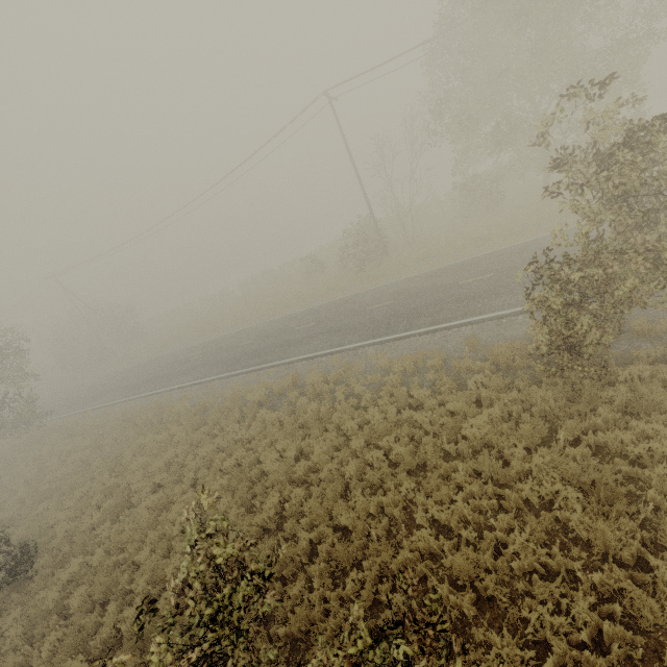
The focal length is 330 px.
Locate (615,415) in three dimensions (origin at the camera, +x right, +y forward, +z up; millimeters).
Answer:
(6082, 7195, -1765)

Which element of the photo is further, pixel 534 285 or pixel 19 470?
pixel 19 470

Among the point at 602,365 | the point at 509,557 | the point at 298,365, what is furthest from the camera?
the point at 298,365

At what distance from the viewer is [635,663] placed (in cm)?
441

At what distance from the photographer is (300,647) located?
6.23 meters

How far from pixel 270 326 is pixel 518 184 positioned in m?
23.9

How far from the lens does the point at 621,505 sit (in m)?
5.63

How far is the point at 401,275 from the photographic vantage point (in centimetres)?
2180

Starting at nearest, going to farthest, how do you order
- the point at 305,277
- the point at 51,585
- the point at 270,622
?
the point at 270,622 < the point at 51,585 < the point at 305,277

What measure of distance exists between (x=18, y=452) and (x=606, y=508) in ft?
108

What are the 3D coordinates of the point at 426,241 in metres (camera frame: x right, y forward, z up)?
(7.12, 25.47, 7.04)

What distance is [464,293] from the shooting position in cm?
1495

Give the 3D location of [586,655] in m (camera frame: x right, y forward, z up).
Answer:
(3.37, 4.45, -4.29)

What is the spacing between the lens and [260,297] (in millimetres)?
34500

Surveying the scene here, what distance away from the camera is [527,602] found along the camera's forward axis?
5.25m

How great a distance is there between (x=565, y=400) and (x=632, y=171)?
5082 millimetres

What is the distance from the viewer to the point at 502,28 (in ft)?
62.1

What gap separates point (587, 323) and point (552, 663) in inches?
238

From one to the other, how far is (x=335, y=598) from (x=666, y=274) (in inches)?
380

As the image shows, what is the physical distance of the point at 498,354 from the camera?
10078mm

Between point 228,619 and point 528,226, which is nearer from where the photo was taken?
point 228,619

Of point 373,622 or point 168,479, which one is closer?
point 373,622

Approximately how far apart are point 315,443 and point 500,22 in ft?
73.9
